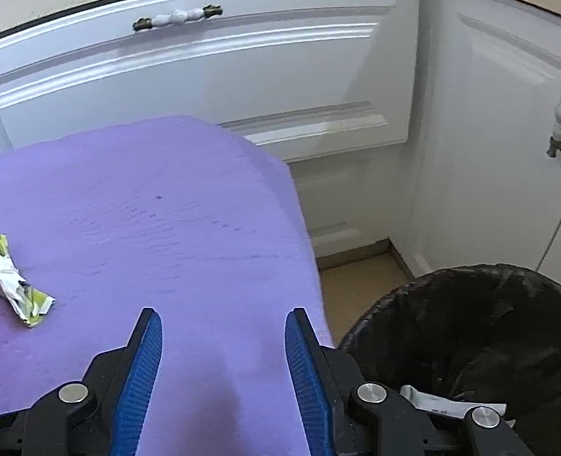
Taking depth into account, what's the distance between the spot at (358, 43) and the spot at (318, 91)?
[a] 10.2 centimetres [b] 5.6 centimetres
a
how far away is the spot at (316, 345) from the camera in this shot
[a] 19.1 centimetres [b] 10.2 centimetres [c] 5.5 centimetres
b
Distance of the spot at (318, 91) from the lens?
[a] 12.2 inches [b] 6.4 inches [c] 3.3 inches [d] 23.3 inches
d
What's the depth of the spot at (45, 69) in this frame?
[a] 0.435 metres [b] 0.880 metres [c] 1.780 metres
a
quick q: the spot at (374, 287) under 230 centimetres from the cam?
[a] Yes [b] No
a
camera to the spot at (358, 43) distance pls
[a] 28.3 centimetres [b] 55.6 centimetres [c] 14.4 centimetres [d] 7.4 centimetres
b
